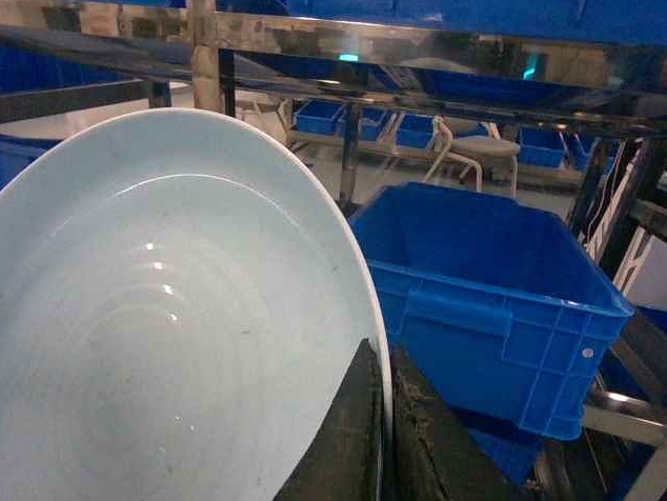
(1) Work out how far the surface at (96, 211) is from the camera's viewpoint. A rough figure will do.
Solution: 15 cm
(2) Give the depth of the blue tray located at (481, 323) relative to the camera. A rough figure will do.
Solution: 43 cm
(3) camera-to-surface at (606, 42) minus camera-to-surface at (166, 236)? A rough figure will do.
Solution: 26 cm
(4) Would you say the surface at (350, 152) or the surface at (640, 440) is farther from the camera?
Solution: The surface at (350, 152)
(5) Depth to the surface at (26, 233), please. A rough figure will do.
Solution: 15 cm
